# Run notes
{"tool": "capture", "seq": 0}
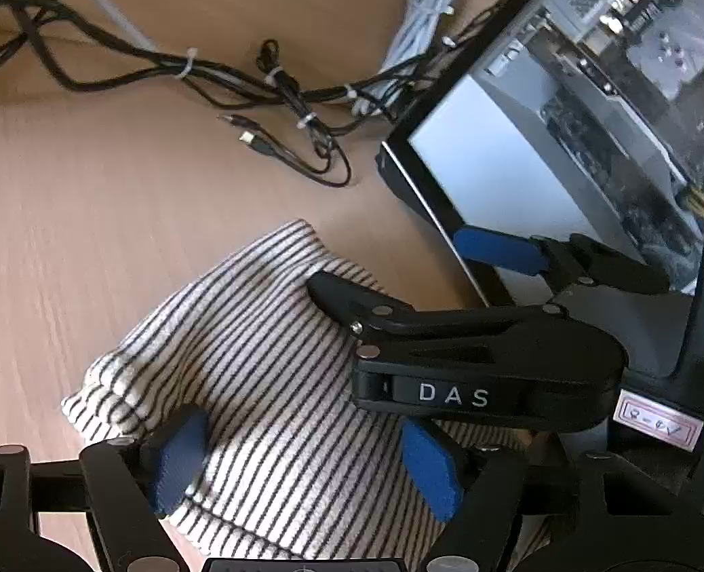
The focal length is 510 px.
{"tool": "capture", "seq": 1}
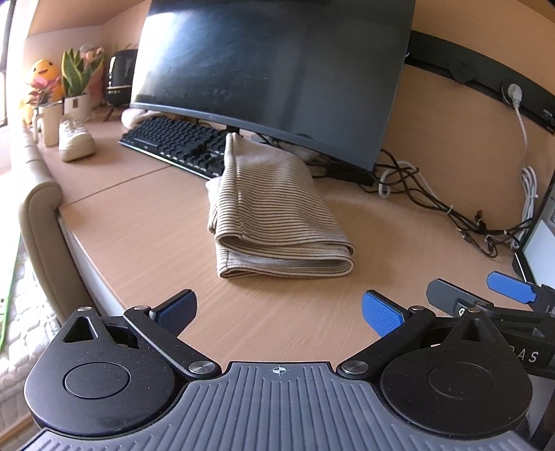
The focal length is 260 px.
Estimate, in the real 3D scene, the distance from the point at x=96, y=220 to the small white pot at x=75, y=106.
Roughly 87.4 centimetres

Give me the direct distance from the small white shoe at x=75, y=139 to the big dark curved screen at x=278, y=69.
Roughly 47.1 centimetres

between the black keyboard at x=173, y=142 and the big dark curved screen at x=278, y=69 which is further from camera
The black keyboard

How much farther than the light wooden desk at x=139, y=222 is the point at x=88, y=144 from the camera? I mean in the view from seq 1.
Roughly 15.6 centimetres

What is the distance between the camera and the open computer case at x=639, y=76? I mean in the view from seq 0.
Roughly 30.4 centimetres

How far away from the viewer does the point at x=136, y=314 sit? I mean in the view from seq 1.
Roughly 8.5 centimetres

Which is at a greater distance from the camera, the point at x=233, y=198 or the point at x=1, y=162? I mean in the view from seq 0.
The point at x=233, y=198

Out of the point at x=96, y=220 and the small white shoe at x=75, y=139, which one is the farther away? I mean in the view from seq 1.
The small white shoe at x=75, y=139

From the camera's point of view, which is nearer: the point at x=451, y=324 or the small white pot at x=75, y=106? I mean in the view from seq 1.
The point at x=451, y=324

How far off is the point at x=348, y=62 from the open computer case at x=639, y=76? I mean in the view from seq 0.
Roughly 24.6 centimetres

